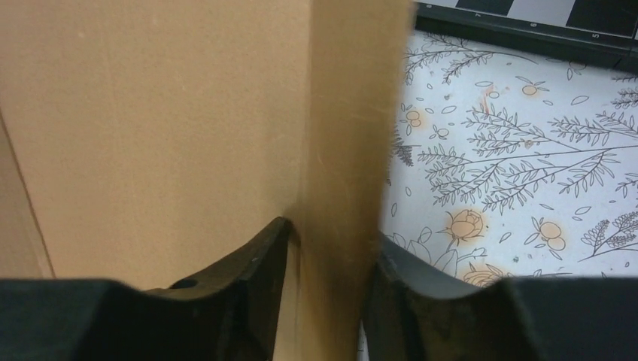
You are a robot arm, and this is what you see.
Operator: Please tell me the depth of the chessboard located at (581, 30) as seen from the camera.
Robot: 204 millimeters
Operator: lateral delta fingertips to the chessboard
Robot: Right: 165 millimeters
